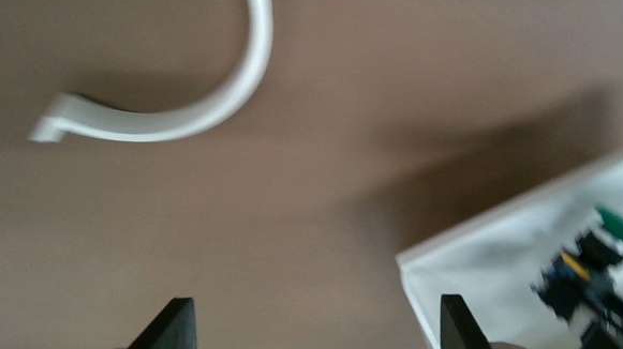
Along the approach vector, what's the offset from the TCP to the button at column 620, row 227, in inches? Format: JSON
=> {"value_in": 5.2}
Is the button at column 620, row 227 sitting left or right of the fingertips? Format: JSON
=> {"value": "right"}
